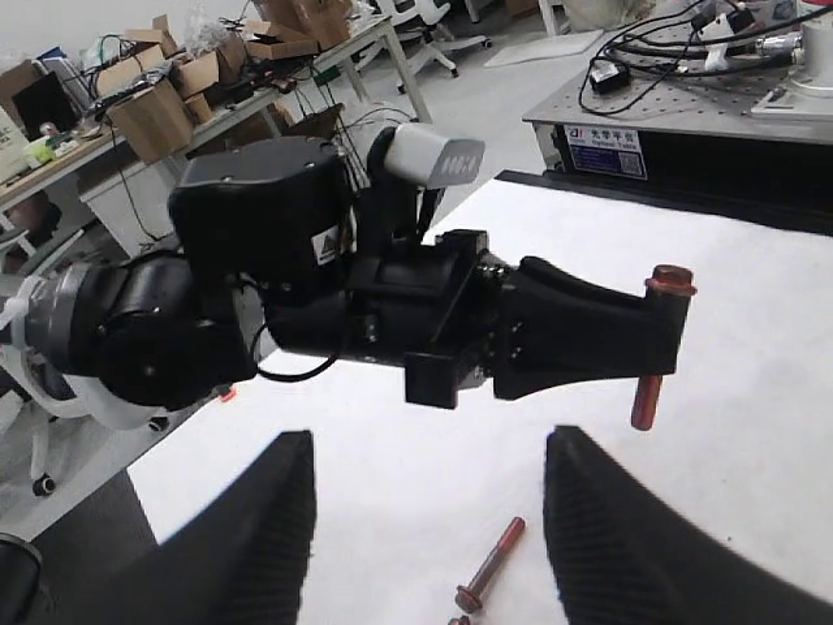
### Looking at the picture, what's the actual width of the cardboard box at pixel x=154, y=123? No need to be exact.
around 0.21 m

### Please tell me the depth of the white cloth at pixel x=421, y=485 as seen from the camera. No need to be exact.
around 0.53 m

### Which is closer: the copper bolt at pixel x=470, y=595, the cardboard box at pixel x=154, y=123?
the copper bolt

